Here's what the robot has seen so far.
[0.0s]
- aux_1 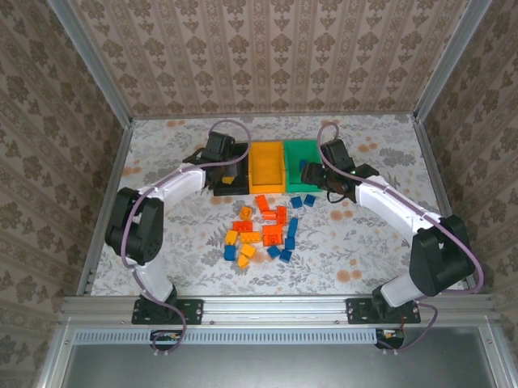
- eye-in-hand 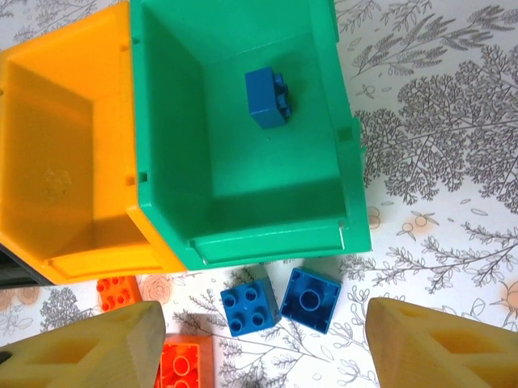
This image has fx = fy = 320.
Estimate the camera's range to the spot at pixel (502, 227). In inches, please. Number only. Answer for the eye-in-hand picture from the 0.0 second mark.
7.4
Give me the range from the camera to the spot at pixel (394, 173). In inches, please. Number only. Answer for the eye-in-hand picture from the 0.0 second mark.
8.3
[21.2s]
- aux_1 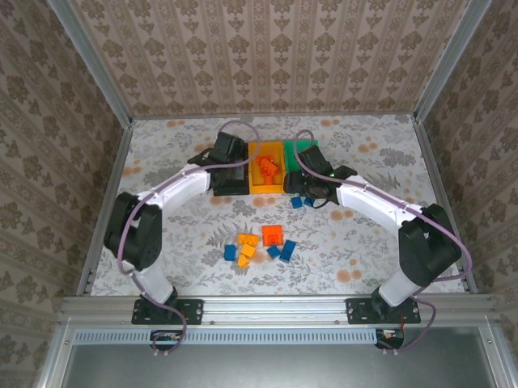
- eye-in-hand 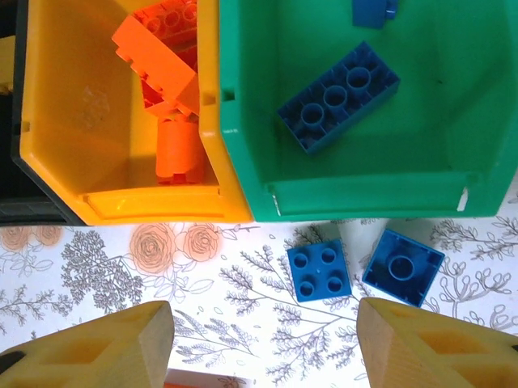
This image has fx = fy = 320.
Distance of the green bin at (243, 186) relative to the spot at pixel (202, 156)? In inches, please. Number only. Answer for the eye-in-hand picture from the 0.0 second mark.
1.5
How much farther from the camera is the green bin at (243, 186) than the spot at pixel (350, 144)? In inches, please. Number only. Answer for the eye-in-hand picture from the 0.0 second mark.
3.7
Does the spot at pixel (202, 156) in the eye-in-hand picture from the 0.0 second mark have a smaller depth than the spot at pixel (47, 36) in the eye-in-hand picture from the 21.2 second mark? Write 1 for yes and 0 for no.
0
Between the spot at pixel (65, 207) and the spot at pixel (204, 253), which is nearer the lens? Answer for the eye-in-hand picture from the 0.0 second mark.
spot at pixel (204, 253)
